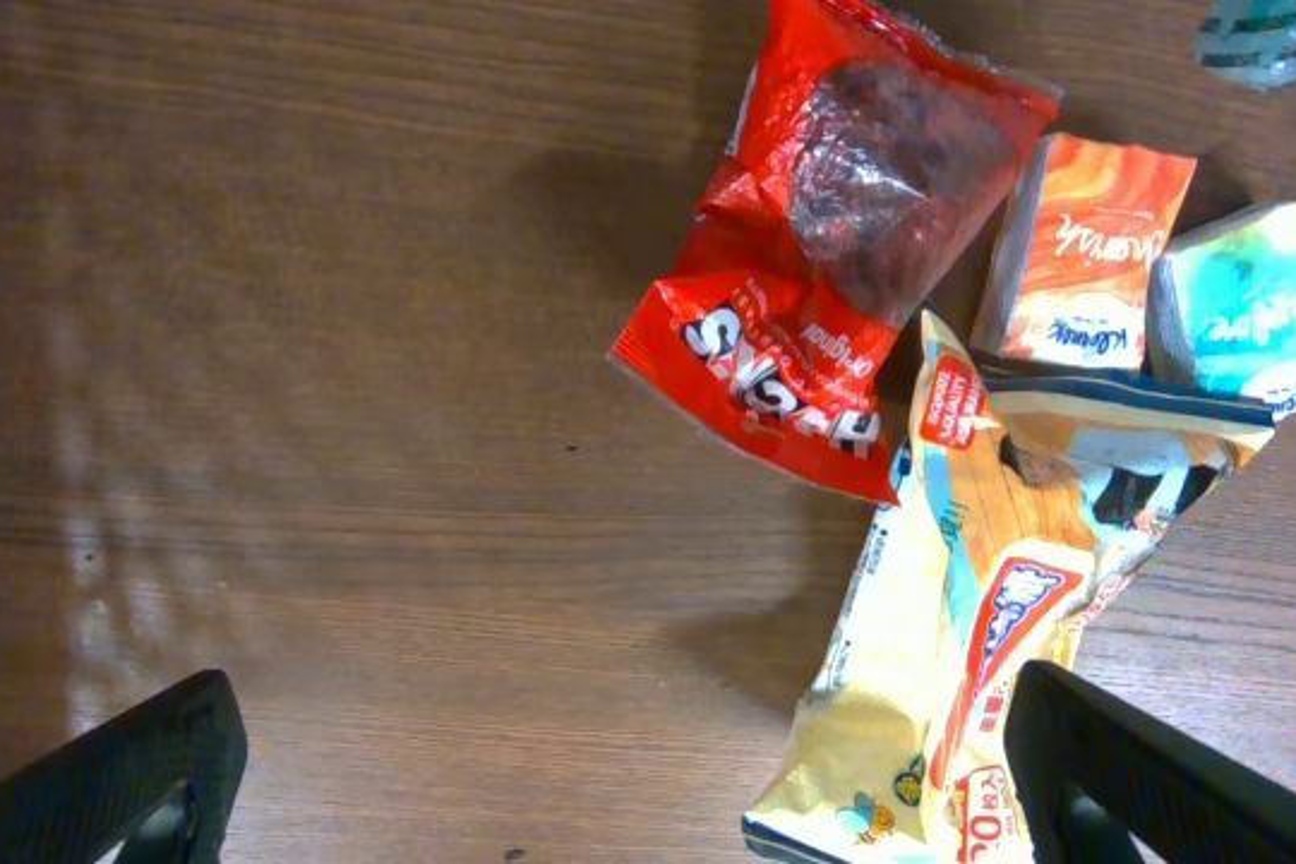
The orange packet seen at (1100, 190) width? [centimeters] That'd be about 5.0 cm.
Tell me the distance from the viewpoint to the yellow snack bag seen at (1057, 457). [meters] Maybe 0.241 m.
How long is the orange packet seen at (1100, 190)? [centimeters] I'd put the orange packet seen at (1100, 190) at 7.1 cm.
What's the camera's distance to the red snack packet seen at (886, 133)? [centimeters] Close to 24.1 cm.
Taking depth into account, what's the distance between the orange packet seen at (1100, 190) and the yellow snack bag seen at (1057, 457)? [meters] roughly 0.090 m
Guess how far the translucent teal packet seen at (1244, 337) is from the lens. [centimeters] I'd say 26.7 cm.
